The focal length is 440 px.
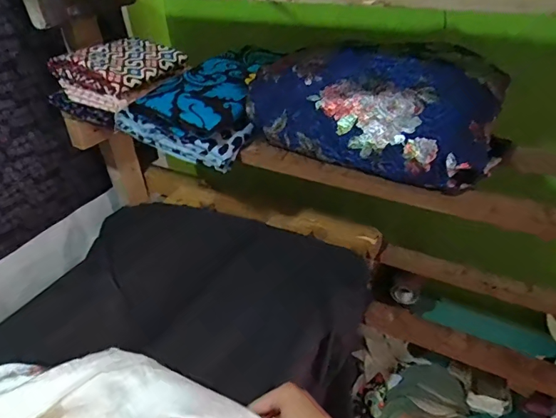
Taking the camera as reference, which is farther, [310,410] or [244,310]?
[244,310]

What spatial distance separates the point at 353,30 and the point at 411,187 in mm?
455

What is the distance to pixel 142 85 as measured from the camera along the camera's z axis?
2.345ft

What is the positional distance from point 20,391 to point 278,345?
462 millimetres

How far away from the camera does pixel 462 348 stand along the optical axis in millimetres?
623

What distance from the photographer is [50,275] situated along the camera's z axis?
919 millimetres

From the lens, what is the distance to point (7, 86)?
2.549ft

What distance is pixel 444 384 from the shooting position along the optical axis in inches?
31.65

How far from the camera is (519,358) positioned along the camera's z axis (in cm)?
60.1

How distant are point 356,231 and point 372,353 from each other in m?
0.255

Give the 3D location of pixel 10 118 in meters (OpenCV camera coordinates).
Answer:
(-0.480, -0.163, 0.796)

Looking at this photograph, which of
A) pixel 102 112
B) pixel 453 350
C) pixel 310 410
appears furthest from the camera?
pixel 102 112

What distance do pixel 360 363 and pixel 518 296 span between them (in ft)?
0.996

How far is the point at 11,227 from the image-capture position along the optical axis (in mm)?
836

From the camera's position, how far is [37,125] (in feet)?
2.770

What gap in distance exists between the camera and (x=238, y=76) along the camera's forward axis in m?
0.695

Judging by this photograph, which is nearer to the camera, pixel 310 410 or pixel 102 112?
pixel 310 410

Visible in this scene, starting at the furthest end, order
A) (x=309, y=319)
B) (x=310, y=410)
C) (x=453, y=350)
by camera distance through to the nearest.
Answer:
1. (x=309, y=319)
2. (x=453, y=350)
3. (x=310, y=410)

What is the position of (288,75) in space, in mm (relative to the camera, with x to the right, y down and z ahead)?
(13, -171, 571)

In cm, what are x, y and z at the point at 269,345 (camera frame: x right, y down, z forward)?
(-1.6, 26.3, 85.8)

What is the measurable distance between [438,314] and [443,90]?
1.749 feet

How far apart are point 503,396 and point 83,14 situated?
0.955m

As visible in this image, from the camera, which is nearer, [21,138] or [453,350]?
[453,350]
